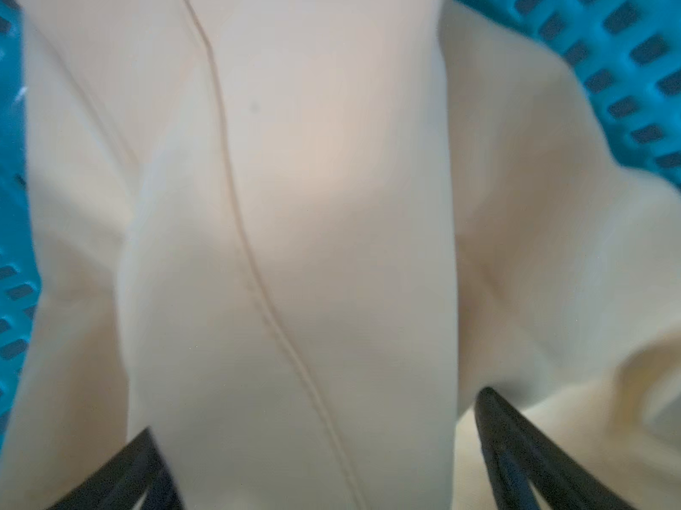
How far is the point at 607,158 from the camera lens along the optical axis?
0.271 ft

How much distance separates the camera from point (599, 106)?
0.305ft

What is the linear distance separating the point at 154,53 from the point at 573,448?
167 mm

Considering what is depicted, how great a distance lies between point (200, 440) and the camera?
7.4 cm

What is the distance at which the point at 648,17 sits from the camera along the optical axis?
7.2 centimetres

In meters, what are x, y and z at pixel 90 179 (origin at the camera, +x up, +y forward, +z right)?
(0.025, 0.100, -0.089)

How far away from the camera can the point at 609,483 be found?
9.3 cm

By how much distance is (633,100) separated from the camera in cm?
8.7

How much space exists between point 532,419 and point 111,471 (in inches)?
4.78

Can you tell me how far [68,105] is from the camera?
8.6cm

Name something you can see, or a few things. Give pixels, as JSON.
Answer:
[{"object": "skirt", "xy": [288, 222]}]

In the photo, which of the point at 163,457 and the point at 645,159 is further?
the point at 645,159

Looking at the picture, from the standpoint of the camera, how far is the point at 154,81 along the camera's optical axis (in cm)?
7.3

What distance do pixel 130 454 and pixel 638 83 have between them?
166 millimetres

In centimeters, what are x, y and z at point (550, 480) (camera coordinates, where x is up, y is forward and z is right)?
(-4.7, 6.6, 4.7)
